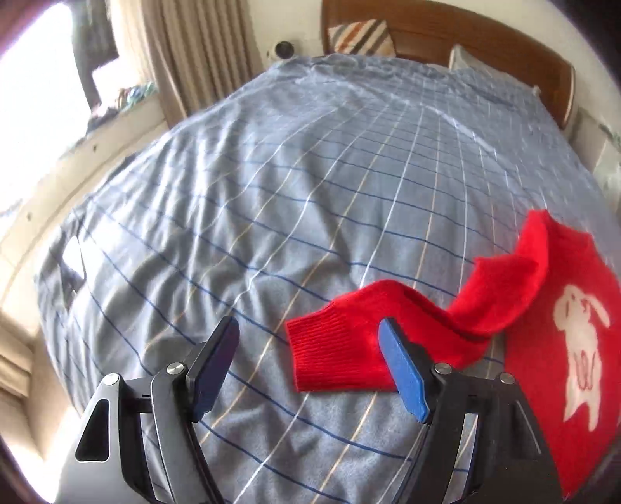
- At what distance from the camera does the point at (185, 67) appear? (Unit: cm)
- Roughly 105.8 cm.
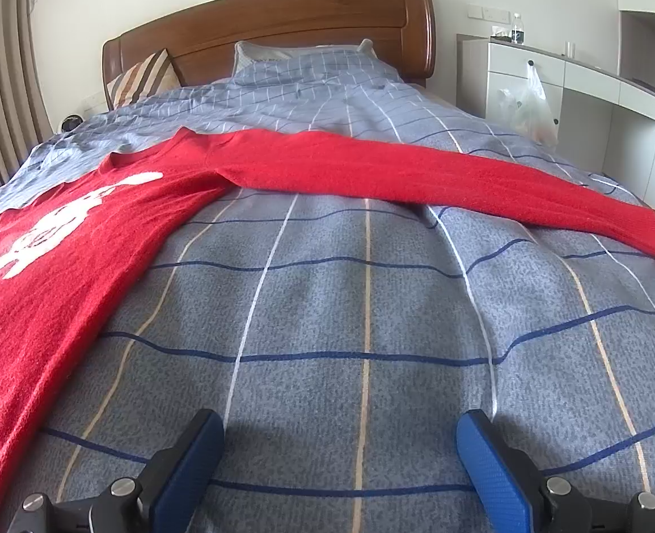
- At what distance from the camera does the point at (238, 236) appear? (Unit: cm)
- Roughly 19.2 cm.
